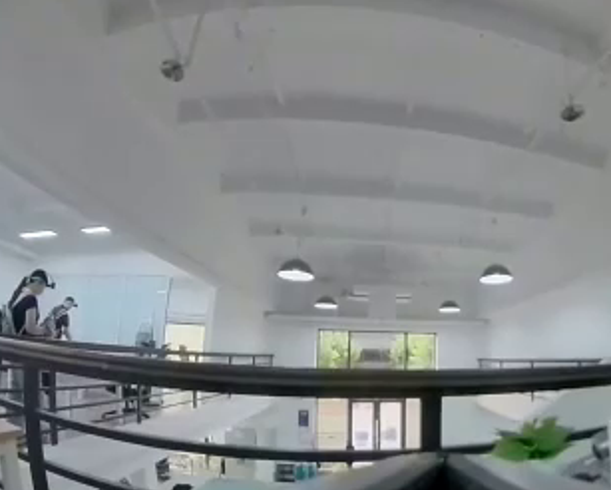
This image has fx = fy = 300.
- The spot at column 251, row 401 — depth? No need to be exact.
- 234 in
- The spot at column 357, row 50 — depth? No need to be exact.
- 112 in
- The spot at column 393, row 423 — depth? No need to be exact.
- 213 in
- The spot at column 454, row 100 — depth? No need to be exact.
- 120 in
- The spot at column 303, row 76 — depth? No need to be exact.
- 131 in
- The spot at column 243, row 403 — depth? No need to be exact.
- 223 in
